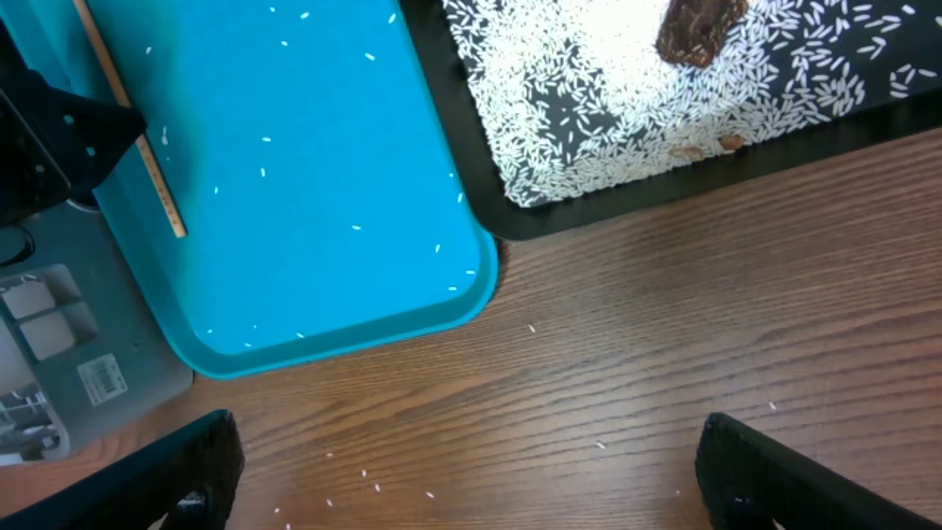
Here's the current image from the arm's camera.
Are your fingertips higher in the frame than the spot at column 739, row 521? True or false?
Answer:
True.
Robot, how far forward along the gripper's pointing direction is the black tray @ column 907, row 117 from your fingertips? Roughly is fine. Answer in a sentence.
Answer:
To be level with the black tray @ column 907, row 117, the gripper must still advance 15cm.
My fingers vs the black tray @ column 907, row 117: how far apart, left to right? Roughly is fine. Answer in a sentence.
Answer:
Laterally, the black tray @ column 907, row 117 lies away from the gripper tips by 20cm right.
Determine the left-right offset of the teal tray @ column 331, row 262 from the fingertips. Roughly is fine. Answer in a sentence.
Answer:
The TCP must translate sideways to align with the teal tray @ column 331, row 262, by 10cm left.
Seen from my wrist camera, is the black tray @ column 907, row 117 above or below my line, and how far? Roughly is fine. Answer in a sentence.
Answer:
Aligning the fingers with the black tray @ column 907, row 117, as seen in the wrist camera, takes a vertical move of 4cm up.
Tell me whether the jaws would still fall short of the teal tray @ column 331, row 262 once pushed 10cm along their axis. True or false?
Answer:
True
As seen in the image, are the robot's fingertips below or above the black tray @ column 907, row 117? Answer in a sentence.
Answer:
In the image, the robot's fingertips are below the black tray @ column 907, row 117.
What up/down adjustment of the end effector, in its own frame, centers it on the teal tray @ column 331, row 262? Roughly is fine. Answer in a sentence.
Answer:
The TCP, moving up or down in gripper coordinates to center on the teal tray @ column 331, row 262, needs to go 7cm down.
